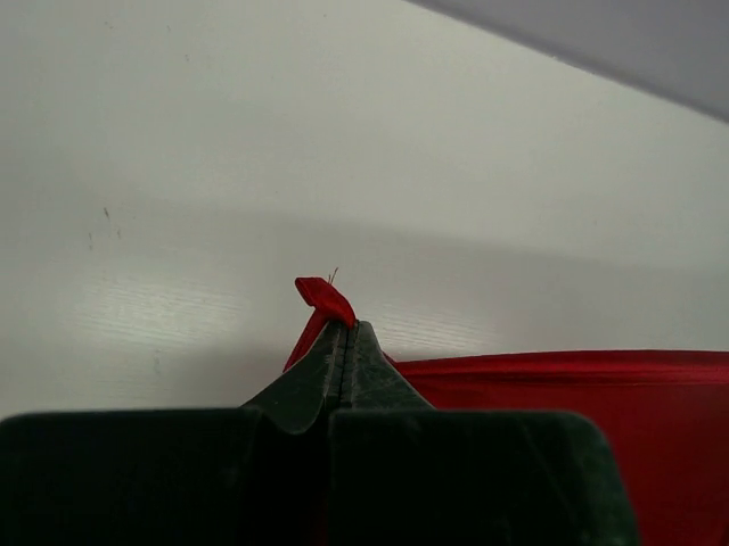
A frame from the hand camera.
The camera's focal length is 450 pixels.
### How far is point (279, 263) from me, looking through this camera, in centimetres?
39.6 centimetres

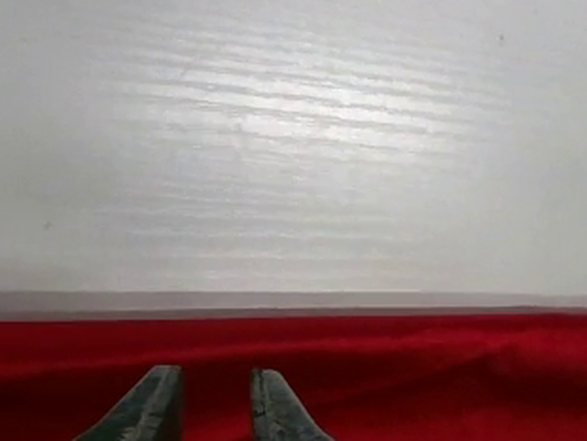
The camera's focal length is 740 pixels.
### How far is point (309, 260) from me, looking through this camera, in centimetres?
21.8 centimetres

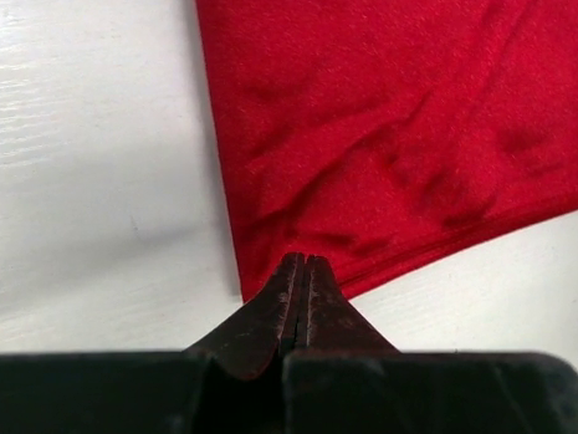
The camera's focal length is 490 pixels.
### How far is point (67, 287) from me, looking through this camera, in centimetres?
16.3 centimetres

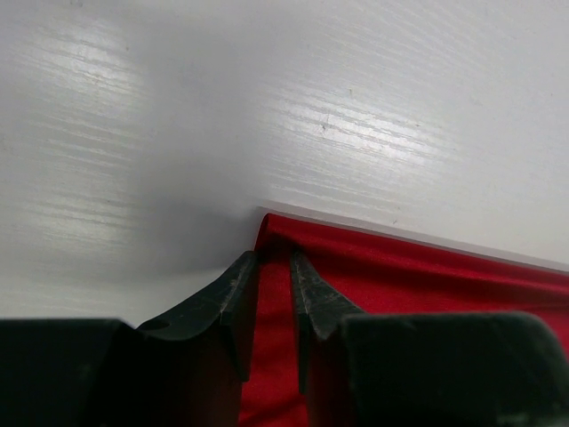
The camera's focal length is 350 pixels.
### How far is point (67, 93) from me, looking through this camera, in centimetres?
11.3 centimetres

